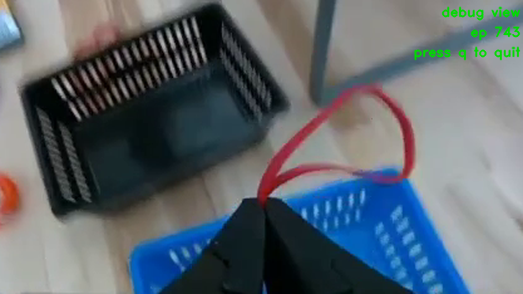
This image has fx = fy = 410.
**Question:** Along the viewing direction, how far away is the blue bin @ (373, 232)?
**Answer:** about 26.2 cm

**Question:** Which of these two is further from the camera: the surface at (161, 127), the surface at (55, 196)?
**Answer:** the surface at (161, 127)

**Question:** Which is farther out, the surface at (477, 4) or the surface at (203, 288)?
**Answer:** the surface at (477, 4)

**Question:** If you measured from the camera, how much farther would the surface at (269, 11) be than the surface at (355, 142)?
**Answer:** about 6.4 cm

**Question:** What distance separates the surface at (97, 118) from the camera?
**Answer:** about 31.1 cm

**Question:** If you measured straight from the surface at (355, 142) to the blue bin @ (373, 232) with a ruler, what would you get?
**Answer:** about 6.9 cm

